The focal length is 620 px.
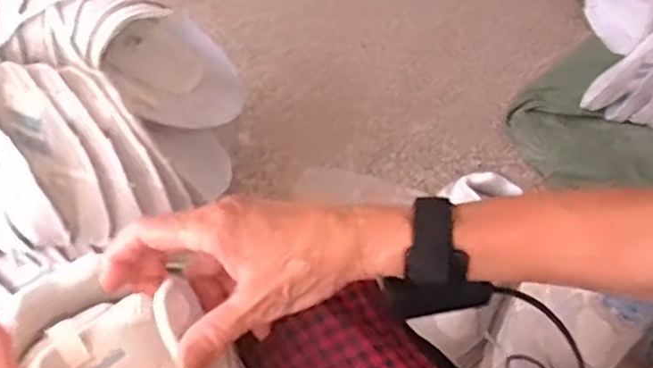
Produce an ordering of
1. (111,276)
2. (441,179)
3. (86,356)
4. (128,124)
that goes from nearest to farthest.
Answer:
(86,356) < (111,276) < (128,124) < (441,179)

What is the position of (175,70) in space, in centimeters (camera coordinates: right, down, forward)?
(-20.9, -16.3, 92.3)

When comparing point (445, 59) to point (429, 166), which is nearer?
point (429, 166)

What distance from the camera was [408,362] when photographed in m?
0.397

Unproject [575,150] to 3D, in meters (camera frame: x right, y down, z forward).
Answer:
(0.443, -0.059, 1.049)

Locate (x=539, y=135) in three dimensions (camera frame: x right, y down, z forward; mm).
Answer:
(385, -87, 1076)

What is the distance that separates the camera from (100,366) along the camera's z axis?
340mm

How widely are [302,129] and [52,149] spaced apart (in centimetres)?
52.0

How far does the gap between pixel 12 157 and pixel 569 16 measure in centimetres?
114.5

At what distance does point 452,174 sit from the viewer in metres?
1.073

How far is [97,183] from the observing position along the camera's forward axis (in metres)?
0.704

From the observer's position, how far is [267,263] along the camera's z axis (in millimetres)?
357

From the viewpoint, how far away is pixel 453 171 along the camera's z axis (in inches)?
42.27

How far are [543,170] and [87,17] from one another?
730 millimetres

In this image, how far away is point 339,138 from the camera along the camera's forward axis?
111.7 cm

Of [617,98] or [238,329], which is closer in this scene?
[238,329]

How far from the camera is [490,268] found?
1.129 ft

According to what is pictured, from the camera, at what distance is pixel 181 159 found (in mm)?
989

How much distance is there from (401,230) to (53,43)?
0.604 meters

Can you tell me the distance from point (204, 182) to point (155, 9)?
0.272 metres

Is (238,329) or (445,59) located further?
(445,59)

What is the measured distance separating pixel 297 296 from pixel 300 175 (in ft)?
2.345

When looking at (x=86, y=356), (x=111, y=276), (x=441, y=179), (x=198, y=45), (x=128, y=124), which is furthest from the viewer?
(x=441, y=179)
